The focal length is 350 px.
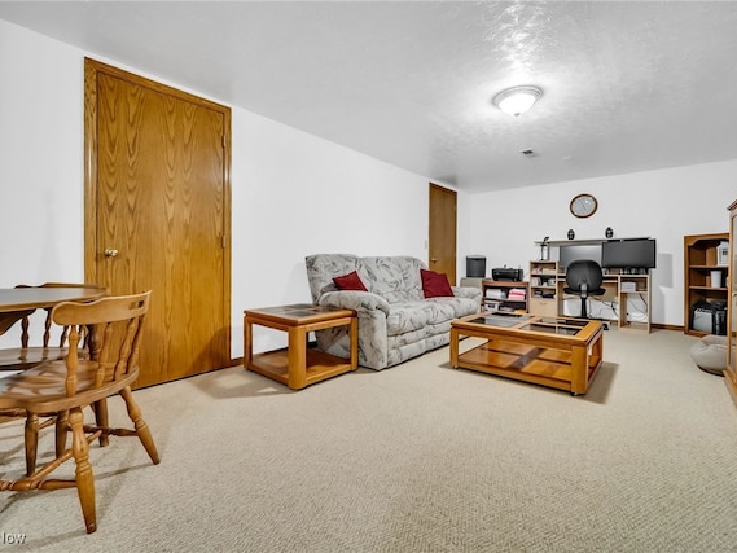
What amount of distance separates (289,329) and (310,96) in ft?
6.16

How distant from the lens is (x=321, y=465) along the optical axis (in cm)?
154

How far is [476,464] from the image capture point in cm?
154

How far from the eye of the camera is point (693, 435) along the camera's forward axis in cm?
178

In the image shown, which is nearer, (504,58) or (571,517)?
(571,517)

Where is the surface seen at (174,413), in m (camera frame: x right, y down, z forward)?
(-1.15, 0.81, 2.07)

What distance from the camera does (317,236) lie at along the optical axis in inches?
149

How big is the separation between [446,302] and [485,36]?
94.9 inches

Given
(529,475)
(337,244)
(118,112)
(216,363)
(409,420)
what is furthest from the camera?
(337,244)

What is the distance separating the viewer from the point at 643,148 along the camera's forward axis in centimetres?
396

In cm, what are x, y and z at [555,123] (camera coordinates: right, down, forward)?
(175, -144, 330)

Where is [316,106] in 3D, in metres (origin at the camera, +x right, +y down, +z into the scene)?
(-0.45, -1.47, 3.03)

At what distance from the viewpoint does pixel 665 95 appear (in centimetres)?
273

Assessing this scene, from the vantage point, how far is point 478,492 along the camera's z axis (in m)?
1.35

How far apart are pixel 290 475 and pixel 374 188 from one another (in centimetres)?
366

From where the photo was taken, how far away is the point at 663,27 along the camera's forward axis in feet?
6.42

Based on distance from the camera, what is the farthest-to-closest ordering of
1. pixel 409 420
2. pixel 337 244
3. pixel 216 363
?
1. pixel 337 244
2. pixel 216 363
3. pixel 409 420

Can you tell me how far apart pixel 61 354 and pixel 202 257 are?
52.1 inches

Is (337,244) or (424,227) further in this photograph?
(424,227)

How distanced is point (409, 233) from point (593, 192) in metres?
2.89

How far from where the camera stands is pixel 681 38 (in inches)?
80.5

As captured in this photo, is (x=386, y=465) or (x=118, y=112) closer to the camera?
(x=386, y=465)

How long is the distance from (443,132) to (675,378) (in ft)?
9.47
